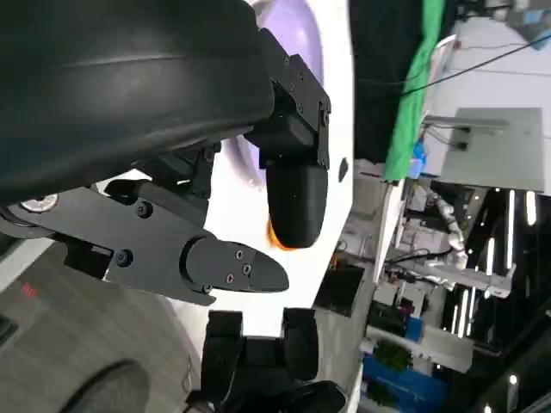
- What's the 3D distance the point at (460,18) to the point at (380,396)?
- Approx. 4.672 meters
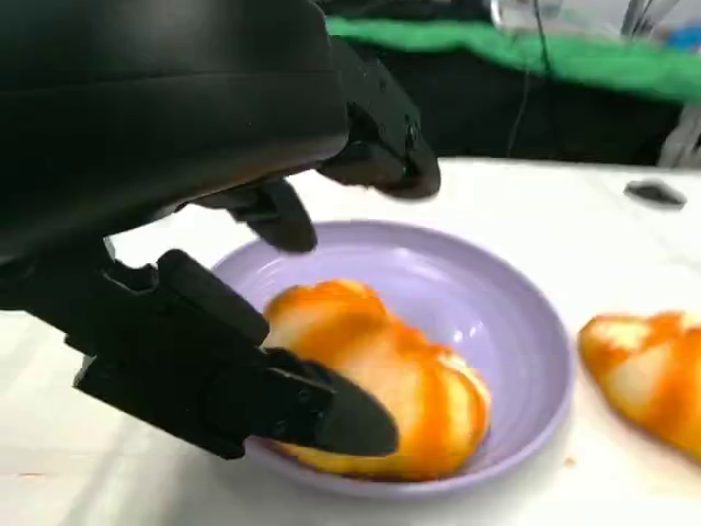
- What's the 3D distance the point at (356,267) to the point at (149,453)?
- Approx. 0.161 meters
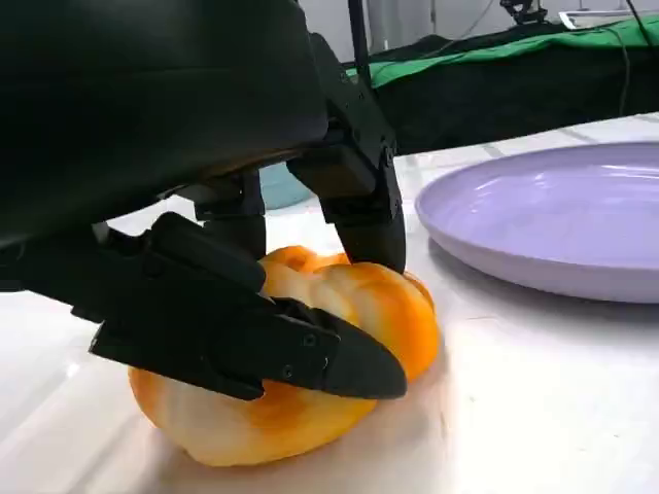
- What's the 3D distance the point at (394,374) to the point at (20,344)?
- Approx. 0.232 meters
